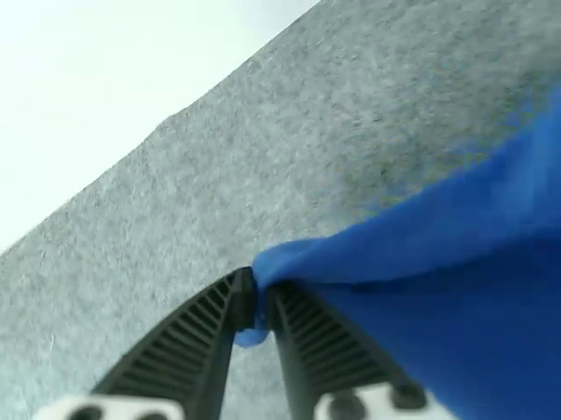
What's the distance to the point at <310, 69> from the camera position in inches? 10.8
What's the distance to the point at <152, 235> from the camera position in inches? 12.3
What's the distance to the point at <246, 294> from the camera position in inches? 4.7
What's the distance to the point at <179, 27> from the camera position in inches? 10.3
What's the distance to the point at <424, 121> from the camera position in inches? 9.2
What's the distance to the point at <87, 264> from the camera position in inches? 13.3
Camera-to-point at <453, 23> range in inches? 9.3
need distance the point at <310, 69> to the point at <453, 23>
Report lengths in inches. 3.6
